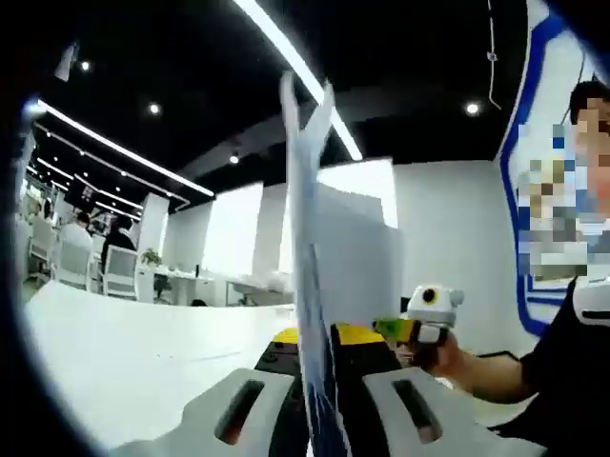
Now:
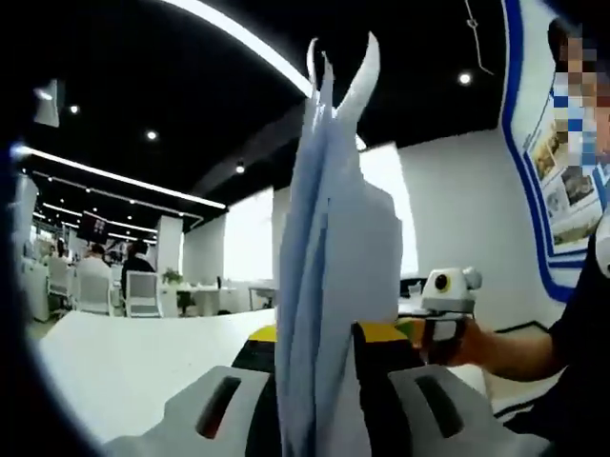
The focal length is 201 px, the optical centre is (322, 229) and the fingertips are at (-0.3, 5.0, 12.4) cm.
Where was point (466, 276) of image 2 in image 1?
[450, 294]
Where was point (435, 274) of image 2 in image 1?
[422, 289]
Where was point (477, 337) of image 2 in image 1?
[455, 353]
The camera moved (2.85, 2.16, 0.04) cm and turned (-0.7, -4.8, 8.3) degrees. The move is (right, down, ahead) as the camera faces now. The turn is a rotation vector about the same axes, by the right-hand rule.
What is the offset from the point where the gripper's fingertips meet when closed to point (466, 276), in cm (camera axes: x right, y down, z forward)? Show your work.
Same point in image 1: (450, 294)
Lens distortion: too large to triangulate
Estimated depth ≈ 23.7 cm
Right of the camera ≈ 21.5 cm
Down from the camera ≈ 7.1 cm
Offset = (right, down, depth) - fingertips = (21.5, 7.1, 23.7) - (-0.3, 5.0, 12.4) = (21.8, 2.1, 11.3) cm
Between the fingers? no
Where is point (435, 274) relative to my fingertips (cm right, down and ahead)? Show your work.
Same point in image 1: (422, 289)
Lens distortion: too large to triangulate
Estimated depth ≈ 26.7 cm
Right of the camera ≈ 17.2 cm
Down from the camera ≈ 6.9 cm
Offset = (right, down, depth) - fingertips = (17.2, 6.9, 26.7) - (-0.3, 5.0, 12.4) = (17.5, 1.9, 14.3) cm
Between the fingers? no
